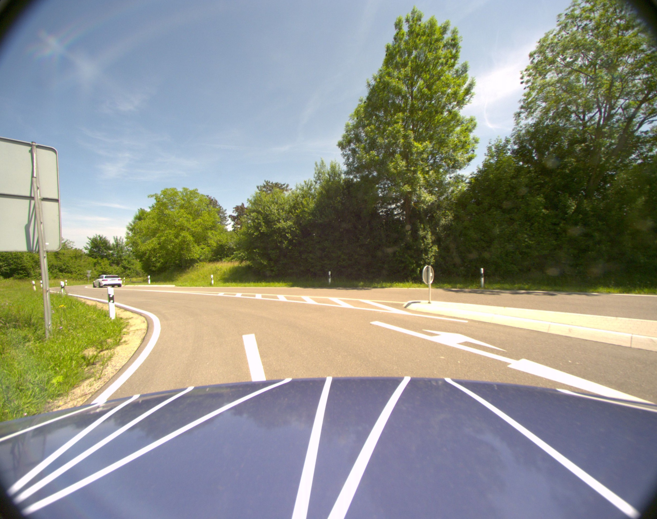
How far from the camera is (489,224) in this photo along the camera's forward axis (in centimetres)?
1368

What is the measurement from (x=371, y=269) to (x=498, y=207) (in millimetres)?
9078

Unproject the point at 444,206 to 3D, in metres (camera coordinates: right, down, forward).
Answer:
(8.23, -3.97, 16.51)

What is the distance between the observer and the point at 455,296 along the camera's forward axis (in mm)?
10496

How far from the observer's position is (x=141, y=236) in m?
35.2

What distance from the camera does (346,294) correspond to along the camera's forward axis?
481 inches

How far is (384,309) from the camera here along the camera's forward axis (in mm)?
8006

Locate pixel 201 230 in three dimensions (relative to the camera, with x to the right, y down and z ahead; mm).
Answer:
(-18747, -4559, 33828)

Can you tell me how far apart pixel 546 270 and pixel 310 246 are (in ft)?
51.0

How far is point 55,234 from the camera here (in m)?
5.57

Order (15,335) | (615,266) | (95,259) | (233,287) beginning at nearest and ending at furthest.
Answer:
(15,335)
(615,266)
(233,287)
(95,259)

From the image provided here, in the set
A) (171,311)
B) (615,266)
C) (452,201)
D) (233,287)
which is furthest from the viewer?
(233,287)

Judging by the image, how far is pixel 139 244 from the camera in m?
36.0

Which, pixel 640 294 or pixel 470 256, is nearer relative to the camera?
pixel 640 294

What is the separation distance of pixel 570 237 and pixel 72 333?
1989 cm

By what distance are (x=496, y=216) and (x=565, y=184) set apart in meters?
3.28

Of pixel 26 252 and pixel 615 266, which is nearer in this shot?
pixel 26 252

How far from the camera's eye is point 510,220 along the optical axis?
44.9ft

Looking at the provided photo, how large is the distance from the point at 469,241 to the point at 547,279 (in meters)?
4.29

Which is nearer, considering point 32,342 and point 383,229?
point 32,342

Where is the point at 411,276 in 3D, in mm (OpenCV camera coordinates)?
(5483, 940, 15499)

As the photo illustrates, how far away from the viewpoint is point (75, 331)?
5.69 m

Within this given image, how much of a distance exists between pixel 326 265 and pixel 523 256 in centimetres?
1304
